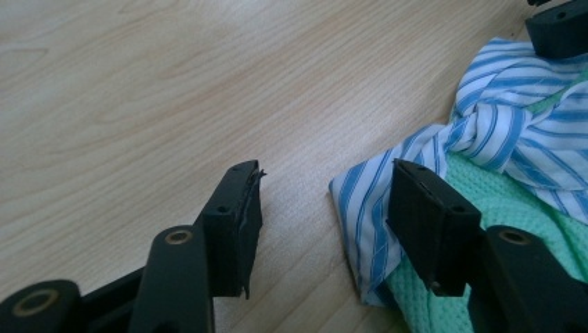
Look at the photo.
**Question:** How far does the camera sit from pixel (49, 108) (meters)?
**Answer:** 0.132

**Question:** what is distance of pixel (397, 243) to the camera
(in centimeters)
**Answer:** 9.3

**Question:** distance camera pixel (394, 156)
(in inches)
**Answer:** 4.2

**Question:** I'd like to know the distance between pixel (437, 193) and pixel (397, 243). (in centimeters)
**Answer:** 2.6

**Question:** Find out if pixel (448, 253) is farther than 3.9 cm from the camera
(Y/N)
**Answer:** Y.

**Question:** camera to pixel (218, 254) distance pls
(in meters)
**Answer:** 0.072

